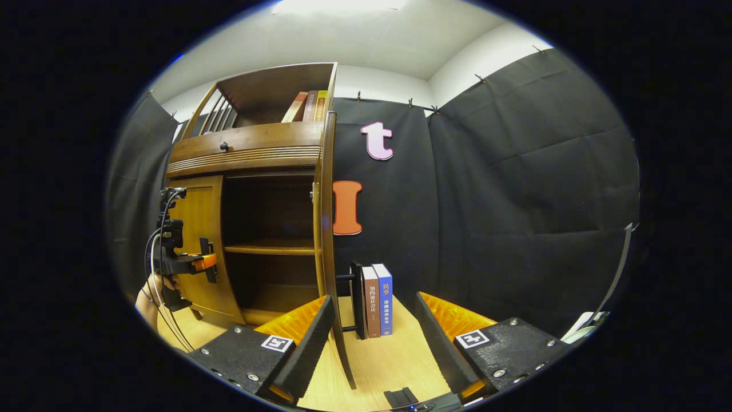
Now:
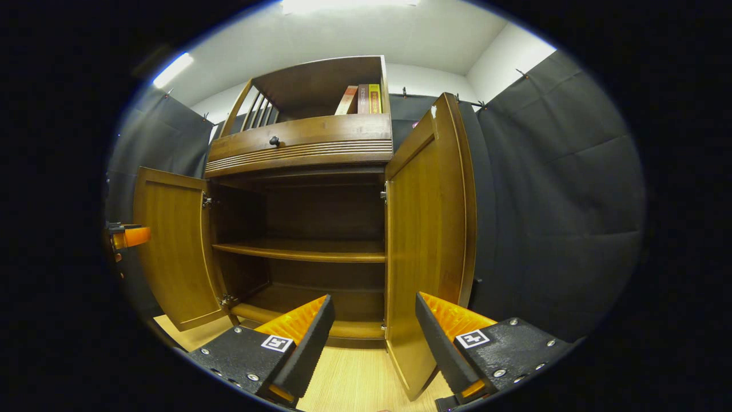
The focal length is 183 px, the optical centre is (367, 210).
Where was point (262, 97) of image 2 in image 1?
[223, 99]
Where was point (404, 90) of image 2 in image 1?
[358, 94]
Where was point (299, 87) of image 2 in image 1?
[258, 91]
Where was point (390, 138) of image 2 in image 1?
[320, 144]
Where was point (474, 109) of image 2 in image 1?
[426, 113]
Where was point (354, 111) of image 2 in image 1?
[300, 117]
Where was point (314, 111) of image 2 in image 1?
[270, 114]
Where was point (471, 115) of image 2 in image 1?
[421, 120]
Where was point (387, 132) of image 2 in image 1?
[319, 139]
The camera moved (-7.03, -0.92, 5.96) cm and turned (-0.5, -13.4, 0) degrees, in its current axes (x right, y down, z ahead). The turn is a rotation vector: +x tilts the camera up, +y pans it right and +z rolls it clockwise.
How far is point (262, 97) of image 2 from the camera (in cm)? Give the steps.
Match in image 1: (223, 99)
Lens distortion: too large to triangulate
Depth ≈ 67.8 cm
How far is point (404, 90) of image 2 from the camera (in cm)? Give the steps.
Match in image 1: (358, 94)
Lens distortion: too large to triangulate
Depth ≈ 108.5 cm
